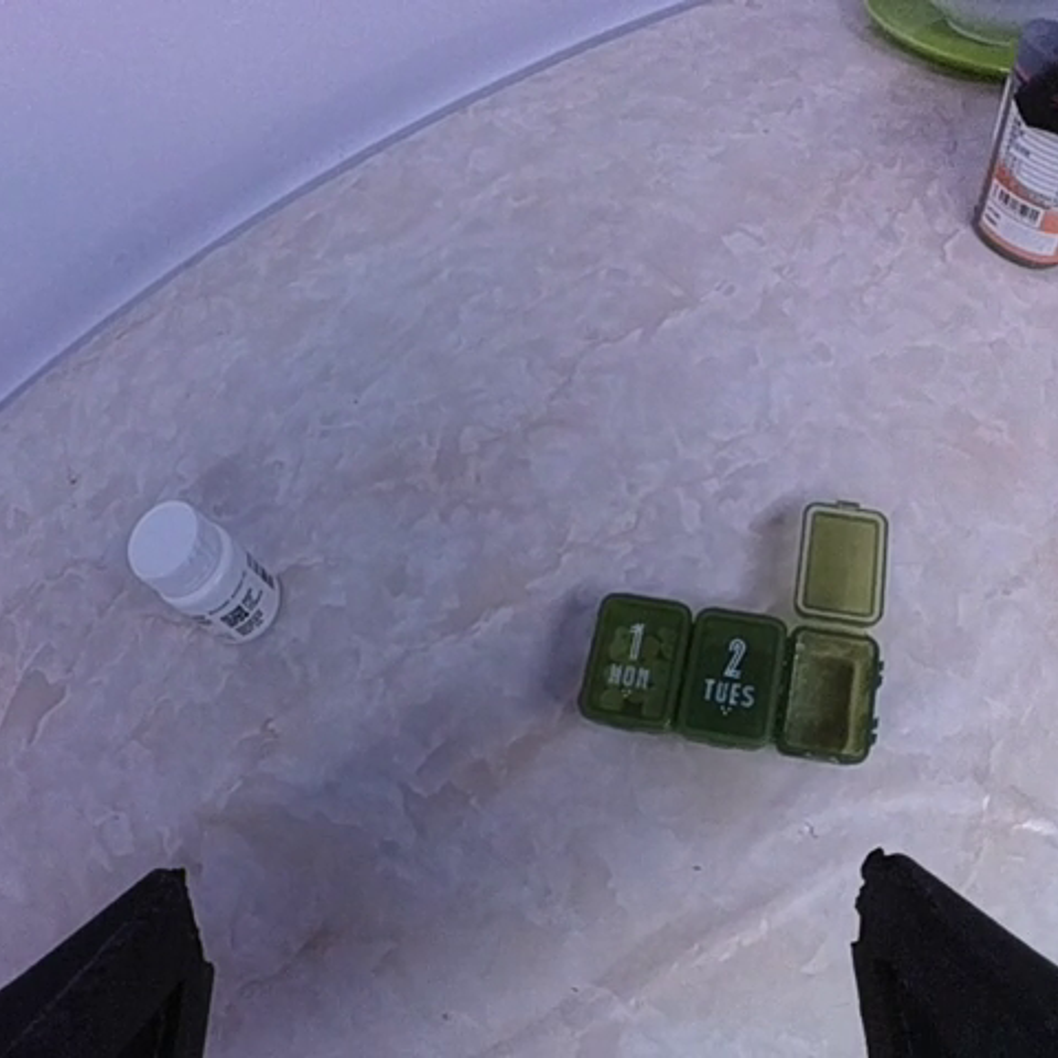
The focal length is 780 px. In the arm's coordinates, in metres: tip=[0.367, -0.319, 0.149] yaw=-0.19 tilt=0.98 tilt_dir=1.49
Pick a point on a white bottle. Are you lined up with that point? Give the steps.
White bottle: pixel (186, 556)
Spot straight below the gripper: (602, 924)
Gap right in the picture ≈ -0.120 m
Gap up in the picture ≈ 0.106 m
Picture right, in the arm's axes = (cos(yaw), sin(yaw)) = (cos(-0.19), sin(-0.19)) = (0.982, -0.189)
Picture up, in the arm's axes = (-sin(yaw), cos(yaw)) = (0.189, 0.982)
Move = gap right · picture right + gap up · picture up = -0.120 · (0.982, -0.189) + 0.106 · (0.189, 0.982) = (-0.098, 0.127) m
Target = tip + move = (0.367, -0.319) + (-0.098, 0.127) = (0.269, -0.192) m
Distance to move = √((-0.098)² + 0.127²) = 0.160 m
Lined up (within 0.02 m)? 0.160 ≥ 0.02, so no
